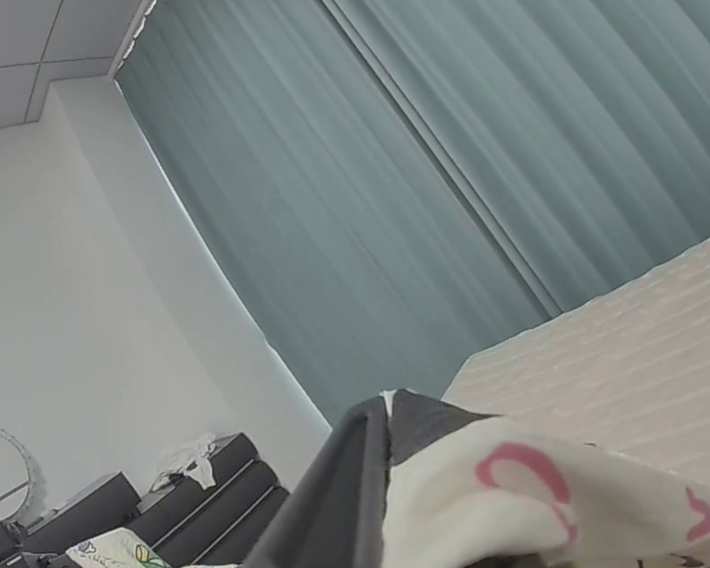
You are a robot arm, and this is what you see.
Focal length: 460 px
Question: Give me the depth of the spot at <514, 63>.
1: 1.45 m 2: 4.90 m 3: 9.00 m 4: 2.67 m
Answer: 1

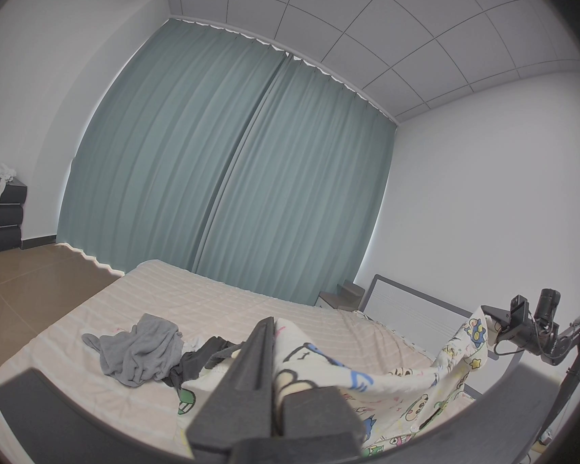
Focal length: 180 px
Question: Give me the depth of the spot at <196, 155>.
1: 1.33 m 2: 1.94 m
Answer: 1

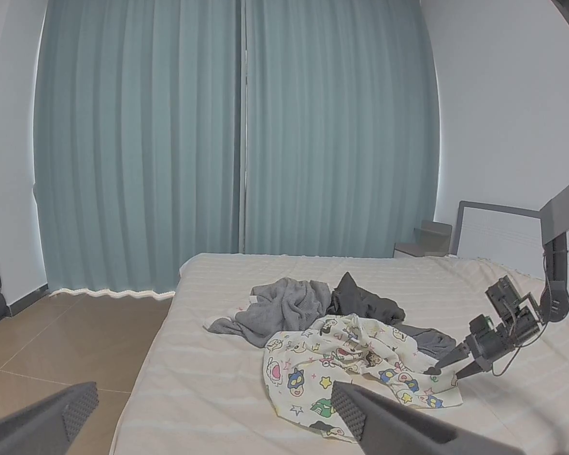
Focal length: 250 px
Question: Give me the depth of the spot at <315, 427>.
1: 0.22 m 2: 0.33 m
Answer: 2

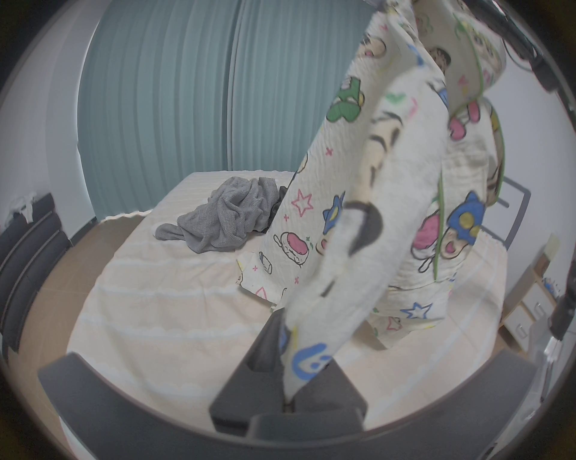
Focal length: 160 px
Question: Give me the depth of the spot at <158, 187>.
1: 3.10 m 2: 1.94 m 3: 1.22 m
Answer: 3

